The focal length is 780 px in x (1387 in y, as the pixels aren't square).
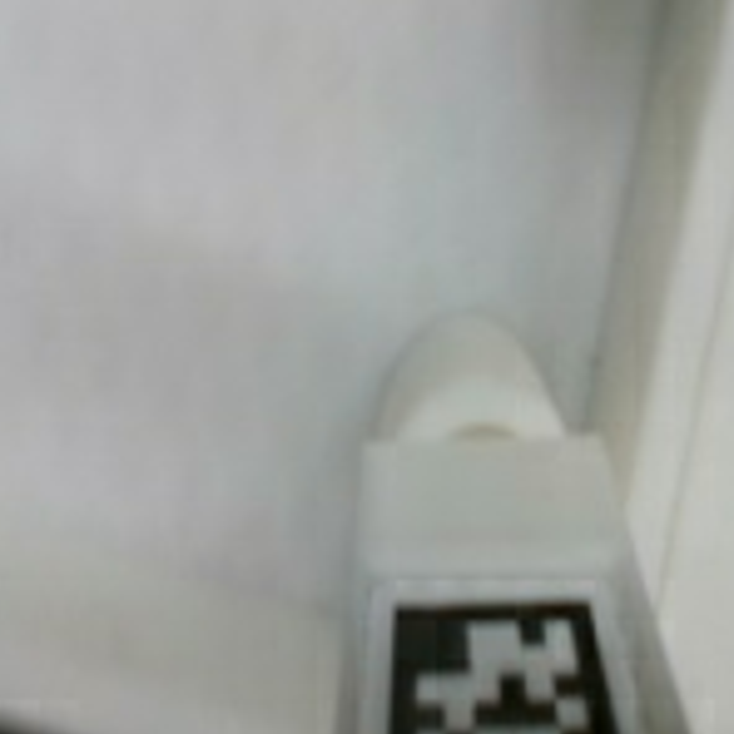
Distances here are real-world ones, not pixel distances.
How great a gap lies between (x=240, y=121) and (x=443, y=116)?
0.109 feet

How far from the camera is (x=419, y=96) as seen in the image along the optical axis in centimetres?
12.9

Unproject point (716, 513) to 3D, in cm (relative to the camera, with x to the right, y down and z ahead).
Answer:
(5.2, 1.2, 11.2)

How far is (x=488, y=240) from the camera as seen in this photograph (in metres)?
0.13

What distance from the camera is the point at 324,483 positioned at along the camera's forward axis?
140 millimetres

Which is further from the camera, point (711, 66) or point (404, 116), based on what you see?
point (404, 116)

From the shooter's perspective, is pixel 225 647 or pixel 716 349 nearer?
pixel 716 349

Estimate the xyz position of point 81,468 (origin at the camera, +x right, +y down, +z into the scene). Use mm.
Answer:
(-49, 10, 141)

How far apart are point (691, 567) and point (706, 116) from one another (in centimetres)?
3.7

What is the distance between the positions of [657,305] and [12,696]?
114 millimetres

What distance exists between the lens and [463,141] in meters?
0.13

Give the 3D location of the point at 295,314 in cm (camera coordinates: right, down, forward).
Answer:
(-1.2, -0.5, 13.6)

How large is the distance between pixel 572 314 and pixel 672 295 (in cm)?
2.5

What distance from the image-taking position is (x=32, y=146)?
0.13 meters

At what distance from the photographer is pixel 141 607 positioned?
143 mm

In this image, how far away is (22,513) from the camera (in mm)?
143

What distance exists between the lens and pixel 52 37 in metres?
0.13

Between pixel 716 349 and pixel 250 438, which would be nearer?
pixel 716 349

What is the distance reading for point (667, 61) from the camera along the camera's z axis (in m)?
0.12

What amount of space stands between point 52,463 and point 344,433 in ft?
0.16
